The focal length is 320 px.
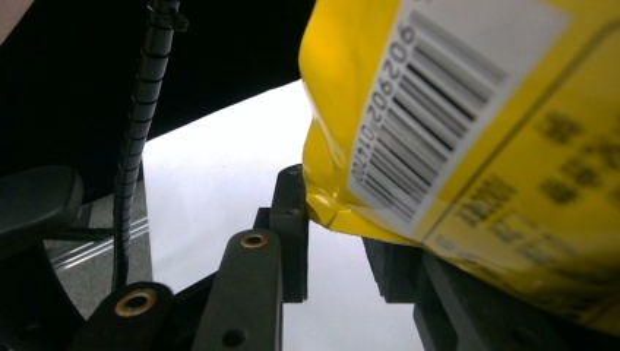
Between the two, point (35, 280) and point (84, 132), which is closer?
point (35, 280)

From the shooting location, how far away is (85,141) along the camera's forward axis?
1.04 m

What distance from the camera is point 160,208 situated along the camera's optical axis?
0.31m

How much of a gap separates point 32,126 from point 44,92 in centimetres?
12.0

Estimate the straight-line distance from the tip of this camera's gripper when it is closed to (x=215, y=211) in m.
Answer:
0.21

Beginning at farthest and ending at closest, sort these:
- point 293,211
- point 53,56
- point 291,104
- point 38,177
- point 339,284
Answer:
point 53,56
point 291,104
point 38,177
point 339,284
point 293,211

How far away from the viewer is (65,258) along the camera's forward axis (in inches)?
46.80

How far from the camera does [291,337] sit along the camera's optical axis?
0.20m

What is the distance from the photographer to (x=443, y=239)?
6.1cm

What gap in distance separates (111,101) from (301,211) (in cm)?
113.0

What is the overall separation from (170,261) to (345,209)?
23.3 cm

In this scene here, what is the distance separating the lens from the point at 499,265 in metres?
0.06

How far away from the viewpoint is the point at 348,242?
24.2 centimetres

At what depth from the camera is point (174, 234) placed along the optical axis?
0.28m

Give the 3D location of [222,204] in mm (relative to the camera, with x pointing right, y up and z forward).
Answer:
(-81, -27, 298)

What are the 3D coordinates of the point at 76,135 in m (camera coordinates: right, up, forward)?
(-0.747, 0.128, 1.013)

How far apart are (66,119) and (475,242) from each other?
121.5 cm

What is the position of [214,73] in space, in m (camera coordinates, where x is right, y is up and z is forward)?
(-0.290, 0.308, 0.965)

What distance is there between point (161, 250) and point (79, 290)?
1.08 meters

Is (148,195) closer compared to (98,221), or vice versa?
(148,195)

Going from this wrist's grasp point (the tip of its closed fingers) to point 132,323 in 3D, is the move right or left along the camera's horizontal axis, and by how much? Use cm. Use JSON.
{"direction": "left", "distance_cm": 3.9}

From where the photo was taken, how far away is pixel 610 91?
0.113 ft

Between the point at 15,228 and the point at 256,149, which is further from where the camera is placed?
the point at 256,149

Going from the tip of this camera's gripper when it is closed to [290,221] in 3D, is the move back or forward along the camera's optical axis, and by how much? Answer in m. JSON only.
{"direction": "back", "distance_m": 0.031}

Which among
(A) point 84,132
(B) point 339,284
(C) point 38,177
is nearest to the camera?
(B) point 339,284

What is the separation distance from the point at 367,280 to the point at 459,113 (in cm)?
19.1

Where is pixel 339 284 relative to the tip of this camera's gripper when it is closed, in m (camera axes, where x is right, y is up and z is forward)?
(0.012, -0.069, 0.108)
